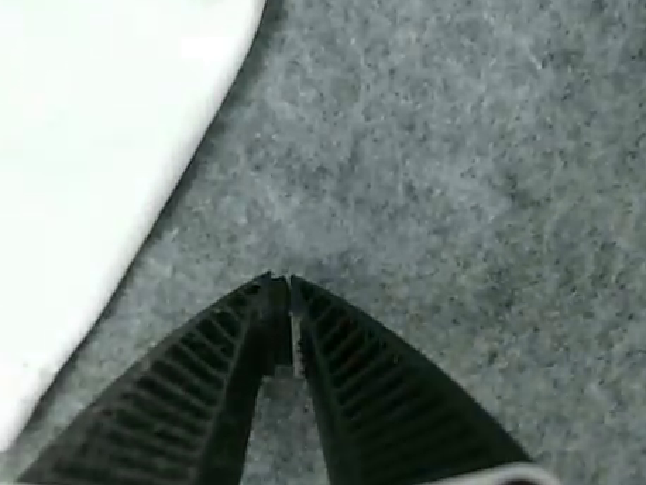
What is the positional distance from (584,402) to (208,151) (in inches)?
3.73

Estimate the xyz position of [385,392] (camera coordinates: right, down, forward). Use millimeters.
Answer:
(9, 23, 98)

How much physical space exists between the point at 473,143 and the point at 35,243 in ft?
0.283

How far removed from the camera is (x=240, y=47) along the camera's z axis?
0.389 feet

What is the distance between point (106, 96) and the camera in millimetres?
118

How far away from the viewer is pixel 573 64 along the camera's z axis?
0.127 m

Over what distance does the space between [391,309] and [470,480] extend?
54 mm

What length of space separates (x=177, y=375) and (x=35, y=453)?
4.8cm

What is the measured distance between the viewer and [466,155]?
5.03 inches

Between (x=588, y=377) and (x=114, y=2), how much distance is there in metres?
0.121

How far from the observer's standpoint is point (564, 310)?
13.5cm

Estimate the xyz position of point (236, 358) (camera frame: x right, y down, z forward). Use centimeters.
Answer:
(-1.4, 1.8, 10.2)

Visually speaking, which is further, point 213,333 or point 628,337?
point 628,337

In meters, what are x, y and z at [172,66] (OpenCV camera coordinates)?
(-0.028, -0.033, 0.118)

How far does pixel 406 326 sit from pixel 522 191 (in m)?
0.036

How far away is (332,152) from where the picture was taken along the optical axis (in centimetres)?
12.4

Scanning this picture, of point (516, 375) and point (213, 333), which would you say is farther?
point (516, 375)

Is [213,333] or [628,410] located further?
[628,410]

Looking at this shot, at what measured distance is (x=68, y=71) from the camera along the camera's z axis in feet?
0.381

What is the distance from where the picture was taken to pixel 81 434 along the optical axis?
9.0cm

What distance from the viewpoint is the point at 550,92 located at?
128 mm
